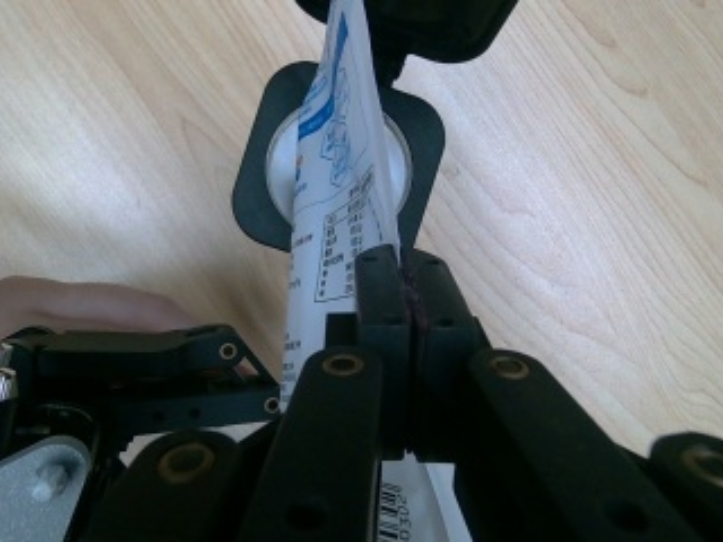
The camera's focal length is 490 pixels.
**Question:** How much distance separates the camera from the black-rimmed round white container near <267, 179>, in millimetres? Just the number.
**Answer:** 188

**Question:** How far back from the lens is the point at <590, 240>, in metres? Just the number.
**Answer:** 0.284

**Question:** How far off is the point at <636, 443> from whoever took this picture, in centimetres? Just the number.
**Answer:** 29.3

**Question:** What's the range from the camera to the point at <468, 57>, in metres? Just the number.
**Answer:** 0.177

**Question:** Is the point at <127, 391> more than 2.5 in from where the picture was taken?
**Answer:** Yes

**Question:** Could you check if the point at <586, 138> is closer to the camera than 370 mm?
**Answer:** Yes

